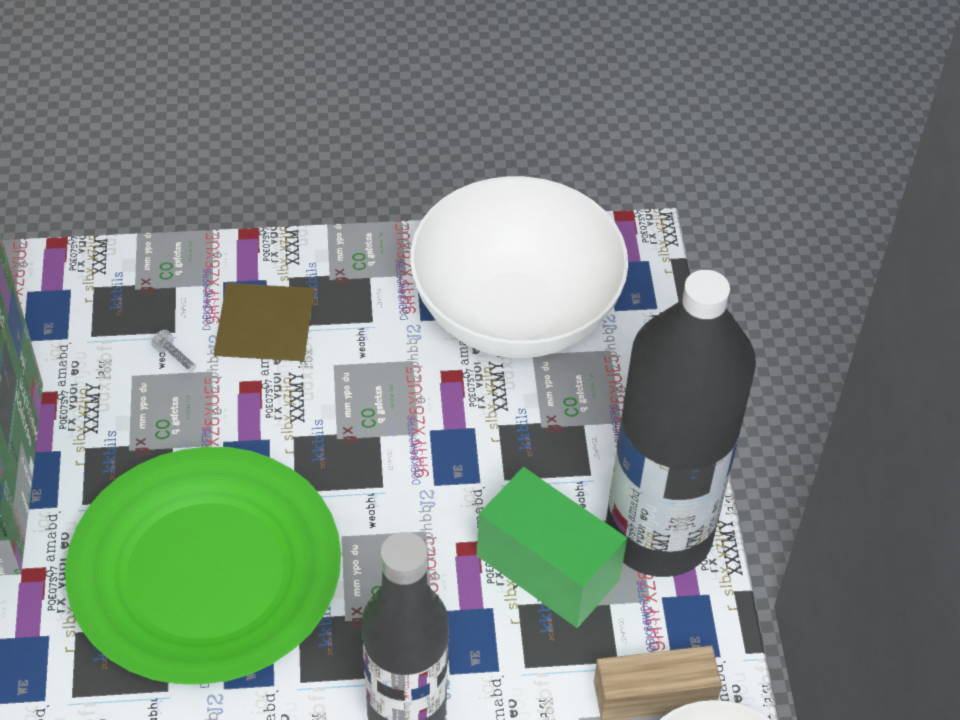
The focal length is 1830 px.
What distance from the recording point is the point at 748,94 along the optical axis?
289.7 centimetres

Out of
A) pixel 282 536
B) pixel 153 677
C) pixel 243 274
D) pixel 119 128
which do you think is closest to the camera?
pixel 153 677

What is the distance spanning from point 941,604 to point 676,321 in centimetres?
56.4

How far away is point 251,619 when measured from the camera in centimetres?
141.3

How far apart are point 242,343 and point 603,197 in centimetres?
127.0

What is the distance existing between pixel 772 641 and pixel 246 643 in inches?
42.58

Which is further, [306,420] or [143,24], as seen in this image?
[143,24]

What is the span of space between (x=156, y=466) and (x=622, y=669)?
0.414m

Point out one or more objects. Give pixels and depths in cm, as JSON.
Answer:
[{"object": "block", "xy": [655, 682], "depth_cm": 135.1}, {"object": "bottle", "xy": [405, 637], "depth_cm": 123.6}]

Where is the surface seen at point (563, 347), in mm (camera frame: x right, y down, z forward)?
(70, -10, 1525)

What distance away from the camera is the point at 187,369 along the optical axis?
1549 millimetres

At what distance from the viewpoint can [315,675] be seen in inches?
54.74

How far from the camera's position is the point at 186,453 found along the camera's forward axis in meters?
1.487

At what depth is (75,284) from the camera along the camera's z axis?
1.612 m

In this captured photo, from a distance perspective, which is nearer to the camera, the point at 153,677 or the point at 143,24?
the point at 153,677

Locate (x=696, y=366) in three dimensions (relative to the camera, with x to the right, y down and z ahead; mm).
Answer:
(148, 4, 1250)

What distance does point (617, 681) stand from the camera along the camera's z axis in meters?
1.350

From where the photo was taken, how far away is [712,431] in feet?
4.233
